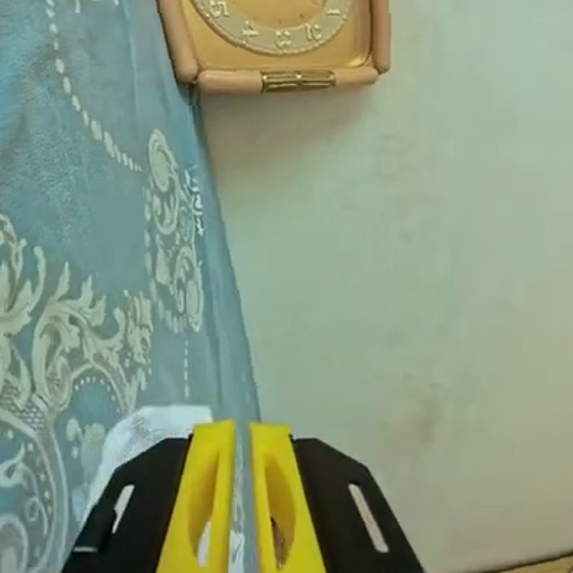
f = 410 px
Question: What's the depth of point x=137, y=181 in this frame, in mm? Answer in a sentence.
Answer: Point x=137, y=181 sits 424 mm from the camera.

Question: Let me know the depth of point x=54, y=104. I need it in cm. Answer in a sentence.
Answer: The distance from the camera to point x=54, y=104 is 25.8 cm.

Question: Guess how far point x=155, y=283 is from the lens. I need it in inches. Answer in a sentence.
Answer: The z-distance from the camera to point x=155, y=283 is 17.2 in.

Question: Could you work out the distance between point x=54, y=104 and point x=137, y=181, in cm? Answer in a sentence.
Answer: Point x=54, y=104 and point x=137, y=181 sit about 16.8 cm from each other.

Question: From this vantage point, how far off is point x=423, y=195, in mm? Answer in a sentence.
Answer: In this image, the depth of point x=423, y=195 is roughly 998 mm.

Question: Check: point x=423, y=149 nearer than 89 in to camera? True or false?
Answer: true

